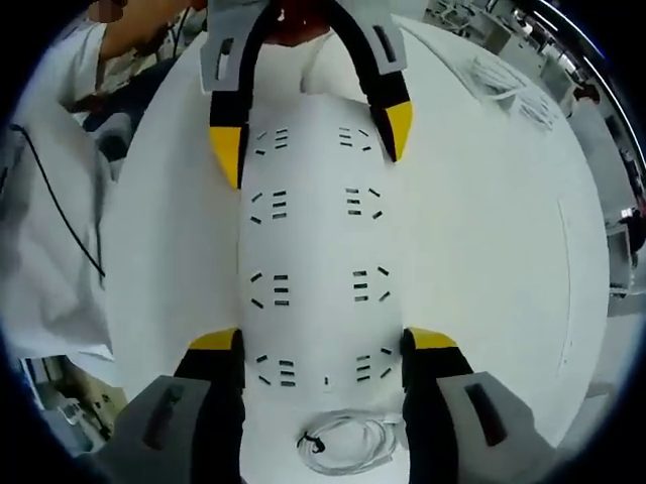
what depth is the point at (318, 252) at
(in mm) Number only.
105
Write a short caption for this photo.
Robot grippers around a white power strip
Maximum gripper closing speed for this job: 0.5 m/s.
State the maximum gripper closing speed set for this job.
0.5 m/s
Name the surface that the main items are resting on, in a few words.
A white tabletop
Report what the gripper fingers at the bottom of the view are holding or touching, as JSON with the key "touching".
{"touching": "white slotted object"}
